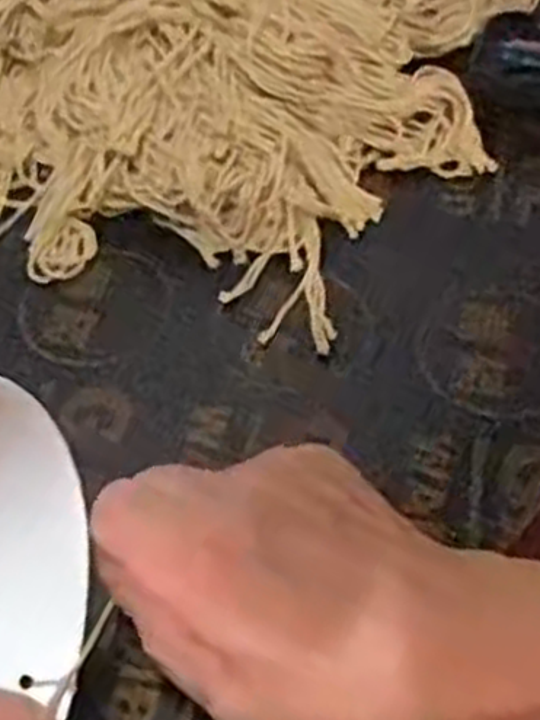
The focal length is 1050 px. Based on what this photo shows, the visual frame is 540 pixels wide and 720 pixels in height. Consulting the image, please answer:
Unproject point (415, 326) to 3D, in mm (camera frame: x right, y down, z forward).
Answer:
(58, -13, 417)

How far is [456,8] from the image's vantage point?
1.650ft

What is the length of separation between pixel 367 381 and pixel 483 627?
0.424 ft

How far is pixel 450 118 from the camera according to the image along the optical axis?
0.47 m

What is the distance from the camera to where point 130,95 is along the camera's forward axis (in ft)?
1.45

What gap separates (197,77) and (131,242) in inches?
3.00

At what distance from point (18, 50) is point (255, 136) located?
0.13 m

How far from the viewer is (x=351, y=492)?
0.32 metres

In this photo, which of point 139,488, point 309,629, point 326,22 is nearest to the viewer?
point 309,629

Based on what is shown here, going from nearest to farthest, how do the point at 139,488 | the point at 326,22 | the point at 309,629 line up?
1. the point at 309,629
2. the point at 139,488
3. the point at 326,22

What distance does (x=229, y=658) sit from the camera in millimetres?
291

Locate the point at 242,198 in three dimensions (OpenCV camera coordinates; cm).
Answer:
(-1.2, -6.7, 43.3)

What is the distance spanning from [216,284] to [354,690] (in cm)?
19.8

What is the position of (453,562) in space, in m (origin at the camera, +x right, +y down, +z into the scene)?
(0.054, 0.059, 0.311)

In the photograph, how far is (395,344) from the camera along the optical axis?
0.41 m

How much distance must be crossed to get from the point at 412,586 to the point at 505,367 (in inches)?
5.37

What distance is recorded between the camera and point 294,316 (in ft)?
1.37

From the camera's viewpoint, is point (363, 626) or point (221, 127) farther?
point (221, 127)

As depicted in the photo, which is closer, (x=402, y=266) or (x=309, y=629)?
(x=309, y=629)

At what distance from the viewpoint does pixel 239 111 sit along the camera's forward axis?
44.1 cm

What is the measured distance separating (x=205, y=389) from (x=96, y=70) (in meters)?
0.16

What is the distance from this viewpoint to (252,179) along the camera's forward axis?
431mm

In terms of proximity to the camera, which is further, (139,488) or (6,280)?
(6,280)
